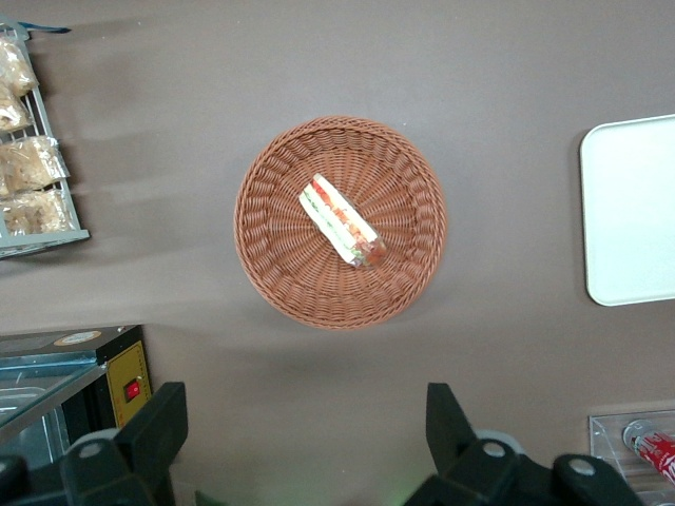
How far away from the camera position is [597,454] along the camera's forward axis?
646 millimetres

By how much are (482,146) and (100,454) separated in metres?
0.595

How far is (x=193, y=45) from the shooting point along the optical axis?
589mm

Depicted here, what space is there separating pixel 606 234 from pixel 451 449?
61.0cm

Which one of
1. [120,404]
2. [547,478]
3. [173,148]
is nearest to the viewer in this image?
[547,478]

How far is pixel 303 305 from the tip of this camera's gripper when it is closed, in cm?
43.8

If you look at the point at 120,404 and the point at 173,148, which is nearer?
the point at 120,404

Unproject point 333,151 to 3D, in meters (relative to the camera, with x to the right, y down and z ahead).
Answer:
(-0.009, -0.154, 0.588)

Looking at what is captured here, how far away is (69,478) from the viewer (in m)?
0.095

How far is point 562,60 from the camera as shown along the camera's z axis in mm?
569

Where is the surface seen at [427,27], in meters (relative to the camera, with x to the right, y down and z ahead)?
(0.123, -0.324, 0.572)

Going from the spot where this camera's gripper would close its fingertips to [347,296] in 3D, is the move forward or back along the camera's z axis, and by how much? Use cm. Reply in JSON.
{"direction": "forward", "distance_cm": 45.0}

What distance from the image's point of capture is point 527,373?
0.636 m

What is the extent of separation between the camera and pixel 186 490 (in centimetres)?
69.0

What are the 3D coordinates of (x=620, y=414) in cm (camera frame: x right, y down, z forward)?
(44.0, 24.5, 63.7)

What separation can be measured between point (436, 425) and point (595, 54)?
2.099 feet

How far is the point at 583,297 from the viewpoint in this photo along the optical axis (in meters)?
0.615

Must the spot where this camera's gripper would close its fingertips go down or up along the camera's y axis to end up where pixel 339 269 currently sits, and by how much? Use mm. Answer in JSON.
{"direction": "up", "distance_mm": 36}

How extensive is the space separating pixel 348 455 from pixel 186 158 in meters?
0.537

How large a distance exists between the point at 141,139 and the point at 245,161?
6.31 inches

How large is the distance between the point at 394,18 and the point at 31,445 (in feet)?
2.434

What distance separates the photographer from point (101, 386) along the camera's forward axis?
0.534m

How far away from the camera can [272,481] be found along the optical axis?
0.681 meters

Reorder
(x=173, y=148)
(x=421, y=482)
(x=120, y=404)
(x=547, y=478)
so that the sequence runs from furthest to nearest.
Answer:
(x=421, y=482), (x=173, y=148), (x=120, y=404), (x=547, y=478)

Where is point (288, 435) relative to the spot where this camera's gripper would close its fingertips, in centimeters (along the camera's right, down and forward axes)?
(-7.3, 23.8, 50.5)

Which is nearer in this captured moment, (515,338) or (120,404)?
(120,404)
